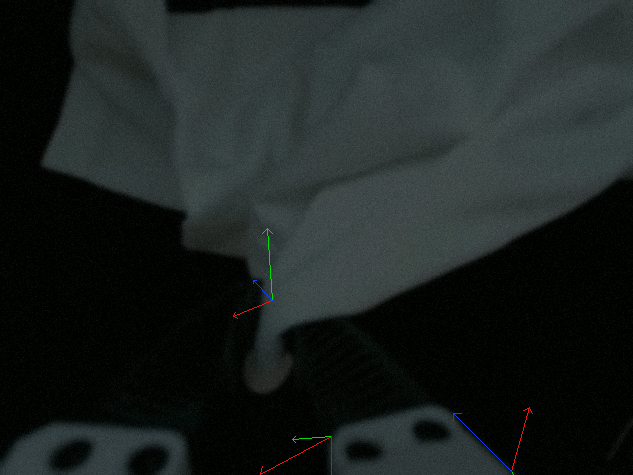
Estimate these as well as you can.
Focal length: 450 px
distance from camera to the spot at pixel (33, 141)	20.2 cm
